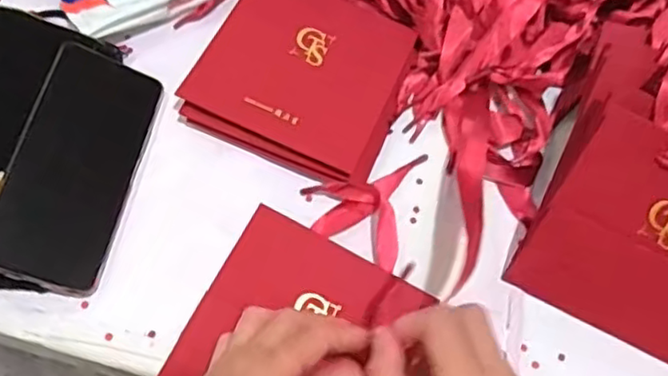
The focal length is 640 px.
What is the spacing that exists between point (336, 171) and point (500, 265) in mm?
133

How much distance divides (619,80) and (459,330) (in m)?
0.22

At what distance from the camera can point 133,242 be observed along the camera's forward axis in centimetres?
43.9

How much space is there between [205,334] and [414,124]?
8.60 inches

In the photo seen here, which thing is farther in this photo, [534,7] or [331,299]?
[534,7]

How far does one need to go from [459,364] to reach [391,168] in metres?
0.18

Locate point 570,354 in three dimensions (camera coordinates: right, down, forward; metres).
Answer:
(0.161, 0.113, 0.441)

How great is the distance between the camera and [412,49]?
1.651 feet

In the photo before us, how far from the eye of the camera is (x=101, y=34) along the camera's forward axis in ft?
1.55

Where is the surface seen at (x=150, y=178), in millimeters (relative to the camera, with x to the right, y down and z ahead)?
(-132, -7, 456)

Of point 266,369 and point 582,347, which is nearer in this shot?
point 266,369

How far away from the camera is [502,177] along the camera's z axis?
1.581ft

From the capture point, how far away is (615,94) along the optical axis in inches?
17.07

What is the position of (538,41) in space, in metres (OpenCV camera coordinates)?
(0.165, -0.118, 0.518)

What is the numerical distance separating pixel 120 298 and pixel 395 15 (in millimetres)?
297

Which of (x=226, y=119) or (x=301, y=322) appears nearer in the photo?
(x=301, y=322)

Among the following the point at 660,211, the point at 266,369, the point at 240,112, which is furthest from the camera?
the point at 240,112

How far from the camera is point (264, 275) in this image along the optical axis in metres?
0.43

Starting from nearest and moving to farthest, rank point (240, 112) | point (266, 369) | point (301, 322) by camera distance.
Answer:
point (266, 369)
point (301, 322)
point (240, 112)

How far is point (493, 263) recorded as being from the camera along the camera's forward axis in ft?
1.49

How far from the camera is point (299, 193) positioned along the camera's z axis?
1.519 ft

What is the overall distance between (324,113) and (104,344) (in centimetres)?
21.8

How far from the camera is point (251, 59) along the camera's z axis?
0.47 meters
